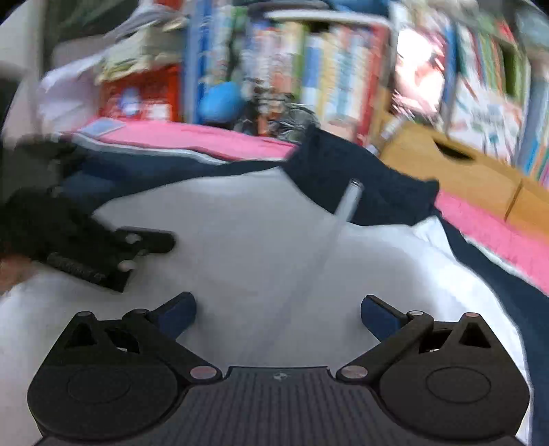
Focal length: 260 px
The distance from the camera to point (302, 302) is 15.7 cm.
Between point (298, 55) and point (349, 316), the distance is 40.6 cm.
From the viewpoint, point (163, 92) is farther than point (374, 179) by approximately 14.4 cm.
In this photo, of point (298, 55) and point (349, 316), the more distant one is point (298, 55).
The depth gap between point (446, 407) and the farther point (367, 155) is 26.0 cm.
